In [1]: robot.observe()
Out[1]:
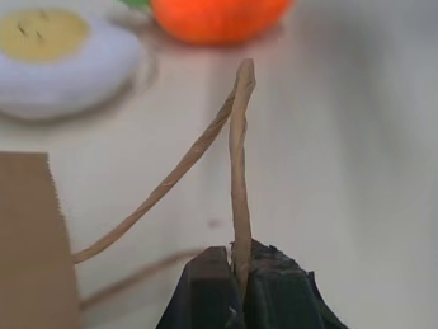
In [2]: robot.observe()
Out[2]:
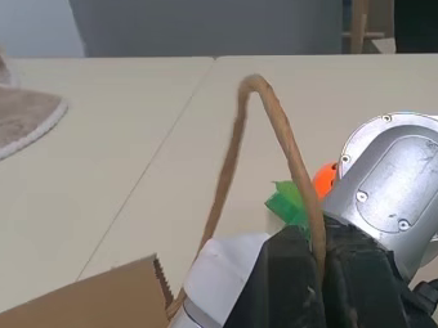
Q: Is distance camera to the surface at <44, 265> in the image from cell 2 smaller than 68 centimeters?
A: yes
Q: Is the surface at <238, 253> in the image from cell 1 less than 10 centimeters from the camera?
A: yes
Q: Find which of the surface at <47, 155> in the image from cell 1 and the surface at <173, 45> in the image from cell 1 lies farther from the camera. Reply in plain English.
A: The surface at <173, 45> in the image from cell 1 is further away.
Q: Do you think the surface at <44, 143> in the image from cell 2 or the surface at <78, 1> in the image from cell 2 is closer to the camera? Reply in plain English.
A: It's the surface at <44, 143> in the image from cell 2.
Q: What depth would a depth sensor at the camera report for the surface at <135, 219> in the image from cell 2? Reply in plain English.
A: It's about 43.2 centimeters away.
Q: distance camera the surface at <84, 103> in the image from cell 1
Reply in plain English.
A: 26.0 centimeters or so.
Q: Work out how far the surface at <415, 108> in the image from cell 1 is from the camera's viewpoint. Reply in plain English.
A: Looks like 27.8 centimeters.
